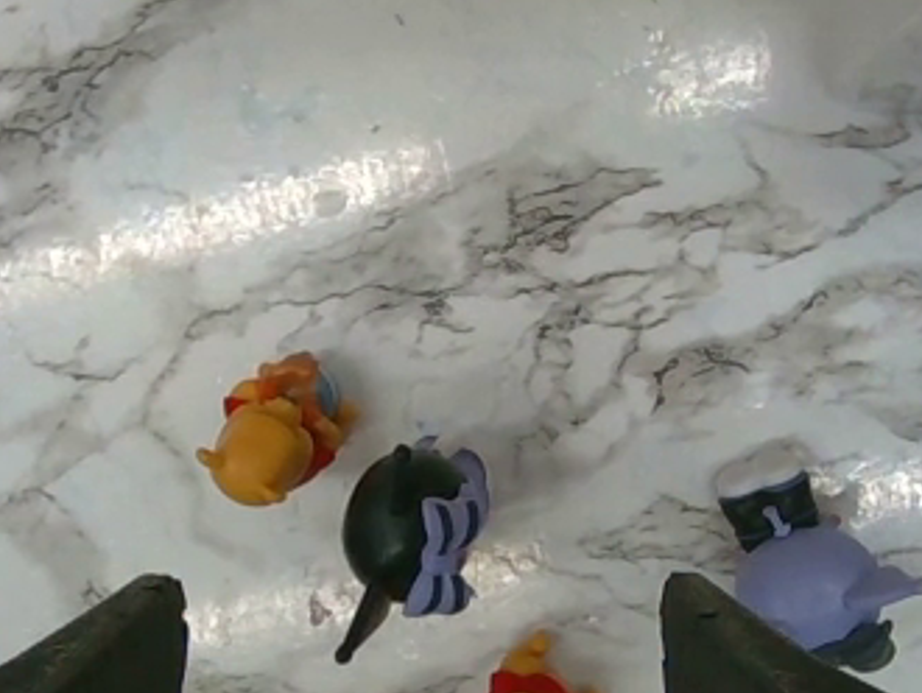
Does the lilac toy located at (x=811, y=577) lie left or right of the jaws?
Right.

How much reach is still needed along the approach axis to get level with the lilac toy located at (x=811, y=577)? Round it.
6 centimeters.

